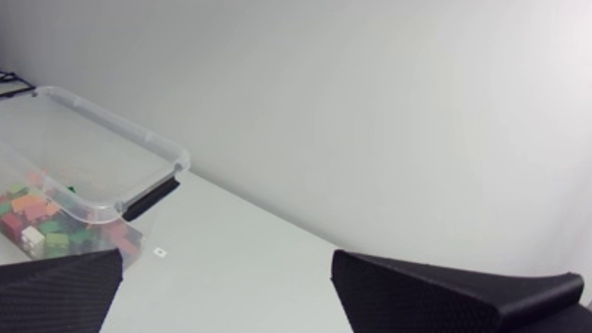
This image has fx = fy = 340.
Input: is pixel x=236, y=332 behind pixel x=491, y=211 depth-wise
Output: No
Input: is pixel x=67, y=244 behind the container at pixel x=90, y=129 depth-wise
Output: No
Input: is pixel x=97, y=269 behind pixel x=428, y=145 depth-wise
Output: No
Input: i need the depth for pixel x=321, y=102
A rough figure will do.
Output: 25 inches
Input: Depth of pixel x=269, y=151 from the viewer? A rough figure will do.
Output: 27 inches
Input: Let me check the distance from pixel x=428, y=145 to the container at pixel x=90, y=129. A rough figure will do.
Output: 23 inches
